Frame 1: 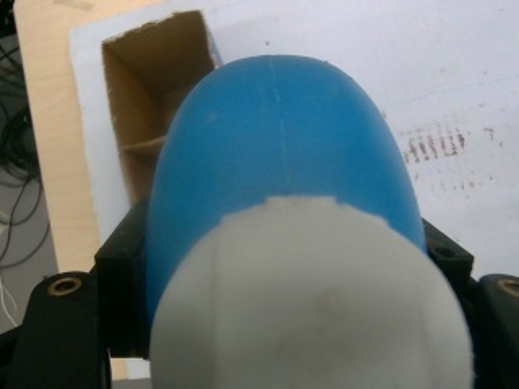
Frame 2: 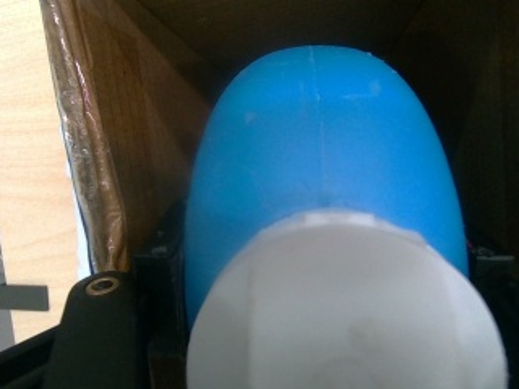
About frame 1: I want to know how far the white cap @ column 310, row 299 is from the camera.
About 60 millimetres.
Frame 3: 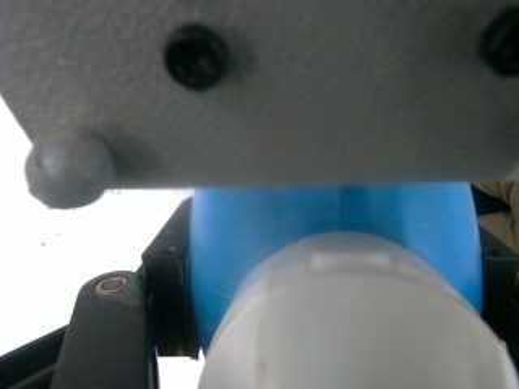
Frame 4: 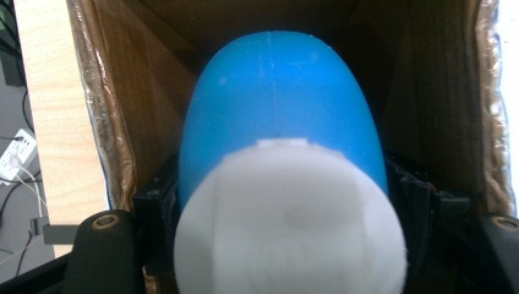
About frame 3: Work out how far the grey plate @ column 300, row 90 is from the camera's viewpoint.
About 47 millimetres.
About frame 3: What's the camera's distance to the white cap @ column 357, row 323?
About 55 millimetres.
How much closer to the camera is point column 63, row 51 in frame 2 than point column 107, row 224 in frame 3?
226 millimetres.
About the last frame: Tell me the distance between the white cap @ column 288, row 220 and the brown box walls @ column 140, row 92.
About 66 millimetres.
